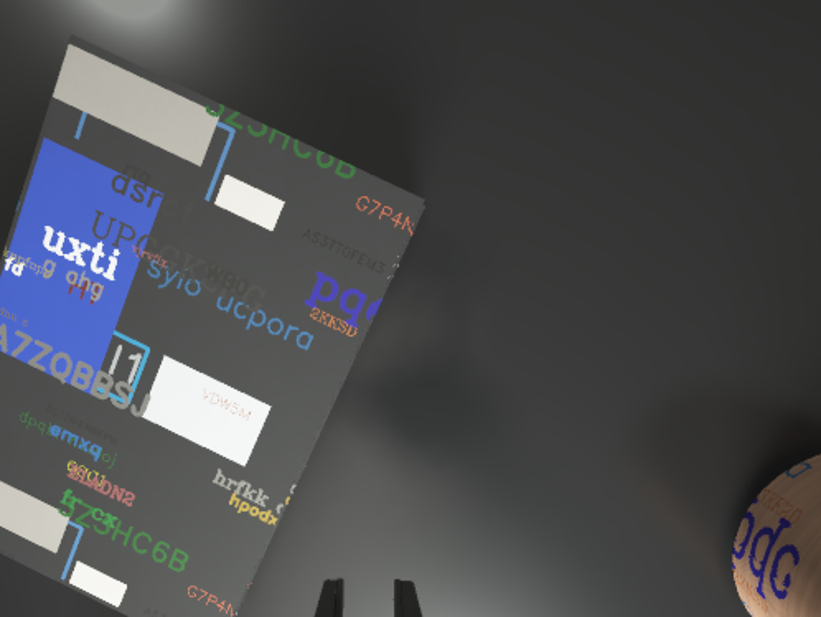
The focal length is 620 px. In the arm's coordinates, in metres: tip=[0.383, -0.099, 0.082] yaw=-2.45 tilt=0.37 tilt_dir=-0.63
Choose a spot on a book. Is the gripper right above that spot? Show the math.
Book: at (162, 345)
Going straight down, the gripper lands at: (398, 440)
Gap right in the image ≈ -0.076 m
Gap up in the image ≈ 0.035 m
Image right, in the arm's axes = (cos(yaw), sin(yaw)) = (cos(-2.45), sin(-2.45)) = (-0.770, -0.638)
Image up, in the arm's axes = (-sin(yaw), cos(yaw)) = (0.638, -0.770)
Move = gap right × image right + gap up × image up = -0.076 × (-0.770, -0.638) + 0.035 × (0.638, -0.770) = (0.081, 0.022) m
New position = tip + move = (0.383, -0.099) + (0.081, 0.022) = (0.464, -0.077) m
Length of the move = √(0.081² + 0.022²) = 0.084 m
Lined up (within 0.02 m)? 0.084 ≥ 0.02, so no
